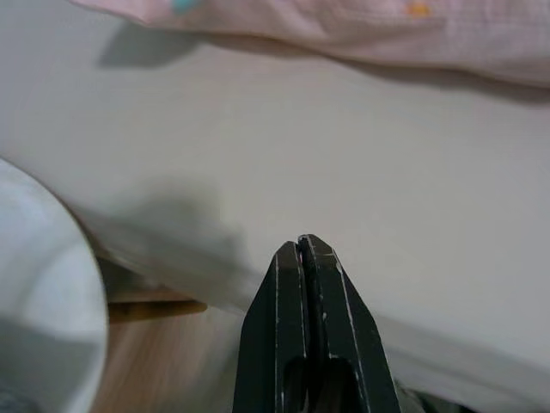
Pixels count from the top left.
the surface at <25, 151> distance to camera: 272 mm.
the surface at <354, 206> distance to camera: 226 mm.
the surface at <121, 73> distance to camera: 279 mm.
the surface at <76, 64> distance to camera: 289 mm.
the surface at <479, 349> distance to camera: 198 mm.
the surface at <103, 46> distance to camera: 290 mm.
